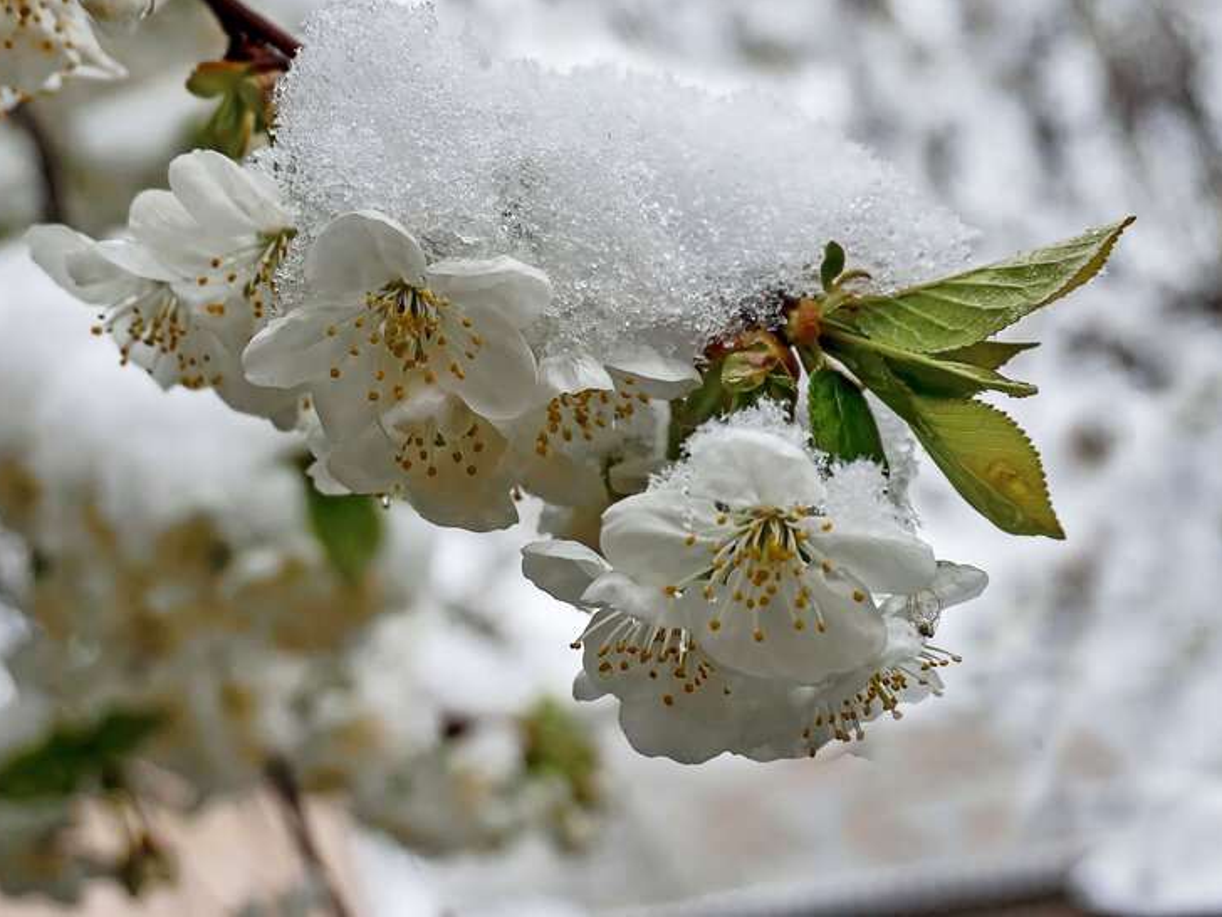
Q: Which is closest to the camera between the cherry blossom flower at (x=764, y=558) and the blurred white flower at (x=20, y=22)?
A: It's the cherry blossom flower.
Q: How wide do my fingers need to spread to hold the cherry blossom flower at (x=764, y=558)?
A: Looks like 2.9 centimetres.
